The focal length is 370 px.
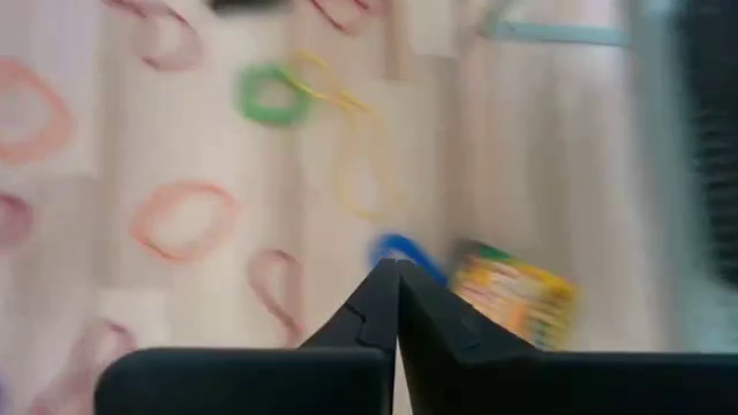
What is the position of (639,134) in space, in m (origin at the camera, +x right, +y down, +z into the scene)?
(0.257, -0.071, 0.348)

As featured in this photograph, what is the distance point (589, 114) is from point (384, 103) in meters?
0.194

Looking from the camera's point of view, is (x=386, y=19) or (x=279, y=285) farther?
(x=386, y=19)

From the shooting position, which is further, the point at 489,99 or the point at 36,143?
the point at 489,99

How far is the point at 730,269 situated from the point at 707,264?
0.068ft

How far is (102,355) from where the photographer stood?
246mm

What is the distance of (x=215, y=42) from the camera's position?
28.5cm

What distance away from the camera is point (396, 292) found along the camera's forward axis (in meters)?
0.082

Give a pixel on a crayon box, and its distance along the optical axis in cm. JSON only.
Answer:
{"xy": [516, 295], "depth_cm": 27.5}

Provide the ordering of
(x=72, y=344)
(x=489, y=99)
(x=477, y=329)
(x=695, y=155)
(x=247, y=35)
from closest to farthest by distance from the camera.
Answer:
(x=477, y=329) → (x=72, y=344) → (x=247, y=35) → (x=489, y=99) → (x=695, y=155)

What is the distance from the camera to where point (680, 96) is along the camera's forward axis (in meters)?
0.363

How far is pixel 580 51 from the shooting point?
0.347m

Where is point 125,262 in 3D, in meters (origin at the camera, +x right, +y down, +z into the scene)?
(-0.166, 0.036, 0.255)

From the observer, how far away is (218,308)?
26.3 centimetres

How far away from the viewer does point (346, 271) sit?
0.928 feet

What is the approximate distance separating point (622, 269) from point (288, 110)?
12.47 inches

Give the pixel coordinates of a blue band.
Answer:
[404,250]

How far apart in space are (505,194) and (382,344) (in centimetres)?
28.2

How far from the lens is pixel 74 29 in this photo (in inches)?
10.51
